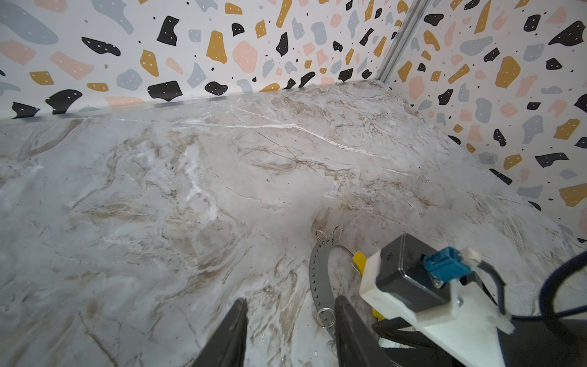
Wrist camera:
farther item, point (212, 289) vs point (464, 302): point (212, 289)
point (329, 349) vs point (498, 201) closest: point (329, 349)
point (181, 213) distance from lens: 27.7 cm
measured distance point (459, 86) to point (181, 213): 73.9 cm
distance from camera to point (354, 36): 55.0 cm
